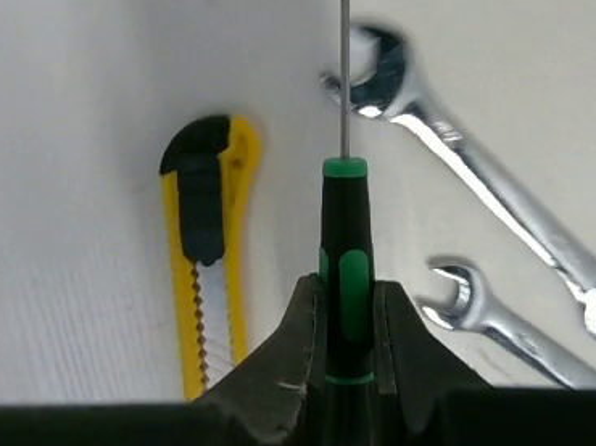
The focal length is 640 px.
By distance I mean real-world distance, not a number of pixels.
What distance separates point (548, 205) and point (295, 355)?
155 mm

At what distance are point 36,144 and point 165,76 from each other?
48 millimetres

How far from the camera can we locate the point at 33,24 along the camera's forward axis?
211 mm

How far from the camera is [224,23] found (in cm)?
21.1

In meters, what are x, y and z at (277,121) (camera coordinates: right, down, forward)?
(-0.007, -0.035, 0.216)

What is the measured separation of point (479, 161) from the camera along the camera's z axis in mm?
219

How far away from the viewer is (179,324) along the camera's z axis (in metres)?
0.23

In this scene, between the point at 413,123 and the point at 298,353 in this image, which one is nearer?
the point at 298,353

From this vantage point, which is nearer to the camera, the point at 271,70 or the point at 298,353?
the point at 298,353

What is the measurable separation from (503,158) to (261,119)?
0.282ft

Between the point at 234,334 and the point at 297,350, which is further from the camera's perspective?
the point at 234,334

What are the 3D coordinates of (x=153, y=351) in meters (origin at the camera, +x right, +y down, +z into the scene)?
(-0.050, 0.045, 0.228)

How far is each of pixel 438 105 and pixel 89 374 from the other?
15.4cm

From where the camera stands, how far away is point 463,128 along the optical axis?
217 mm

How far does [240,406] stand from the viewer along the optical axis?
3.16 inches

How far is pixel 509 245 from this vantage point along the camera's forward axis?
0.736 feet

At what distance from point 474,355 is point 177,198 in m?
0.12

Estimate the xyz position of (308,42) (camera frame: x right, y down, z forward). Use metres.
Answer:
(0.004, -0.061, 0.213)

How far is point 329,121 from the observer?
0.711 feet

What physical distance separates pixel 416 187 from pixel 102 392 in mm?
131

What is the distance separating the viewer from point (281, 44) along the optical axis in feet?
0.70
